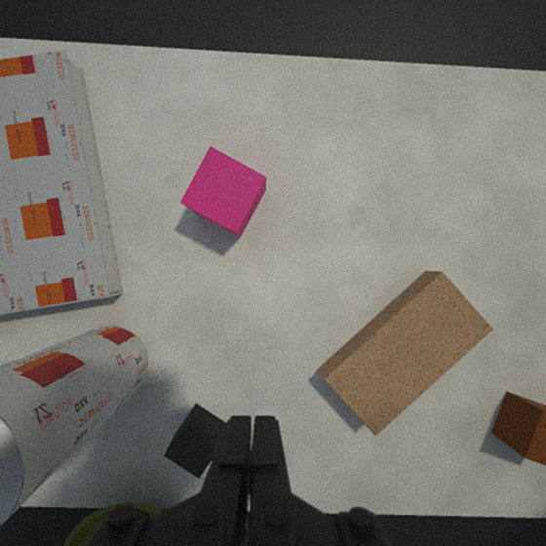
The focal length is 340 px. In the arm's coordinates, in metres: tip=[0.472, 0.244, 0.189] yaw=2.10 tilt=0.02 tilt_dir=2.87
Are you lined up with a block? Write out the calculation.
Block: pixel (196, 441)
Going straight down, the gripper lands at: (259, 339)
Error right in the picture ≈ -0.039 m
Error up in the picture ≈ -0.061 m
Picture right, in the arm's axes = (cos(yaw), sin(yaw)) = (cos(2.10), sin(2.10)) = (-0.505, 0.863)
Picture up, in the arm's axes = (-sin(yaw), cos(yaw)) = (-0.863, -0.505)
Move = error right · picture right + error up · picture up = -0.039 · (-0.505, 0.863) + (-0.061) · (-0.863, -0.505) = (0.072, -0.003) m
Goal = tip + move = (0.472, 0.244) + (0.072, -0.003) = (0.544, 0.241) m
Distance to move = √(0.072² + (-0.003)²) = 0.072 m
Lined up (within 0.02 m)? 0.072 ≥ 0.02, so no
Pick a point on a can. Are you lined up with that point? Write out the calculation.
Can: pixel (60, 405)
Going straight down, the gripper lands at: (259, 339)
Error right in the picture ≈ -0.081 m
Error up in the picture ≈ -0.005 m
Picture right, in the arm's axes = (cos(yaw), sin(yaw)) = (cos(2.10), sin(2.10)) = (-0.505, 0.863)
Picture up, in the arm's axes = (-sin(yaw), cos(yaw)) = (-0.863, -0.505)
Move = error right · picture right + error up · picture up = -0.081 · (-0.505, 0.863) + (-0.005) · (-0.863, -0.505) = (0.045, -0.067) m
Goal = tip + move = (0.472, 0.244) + (0.045, -0.067) = (0.517, 0.177) m
Distance to move = √(0.045² + (-0.067)²) = 0.081 m
Lined up (within 0.02 m)? 0.081 ≥ 0.02, so no
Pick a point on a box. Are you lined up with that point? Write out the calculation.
Box: pixel (405, 350)
Going straight down, the gripper lands at: (259, 339)
Error right in the picture ≈ 0.098 m
Error up in the picture ≈ -0.001 m
Picture right, in the arm's axes = (cos(yaw), sin(yaw)) = (cos(2.10), sin(2.10)) = (-0.505, 0.863)
Picture up, in the arm's axes = (-sin(yaw), cos(yaw)) = (-0.863, -0.505)
Move = error right · picture right + error up · picture up = 0.098 · (-0.505, 0.863) + (-0.001) · (-0.863, -0.505) = (-0.049, 0.085) m
Goal = tip + move = (0.472, 0.244) + (-0.049, 0.085) = (0.423, 0.329) m
Distance to move = √((-0.049)² + 0.085²) = 0.098 m
Lined up (within 0.02 m)? 0.098 ≥ 0.02, so no
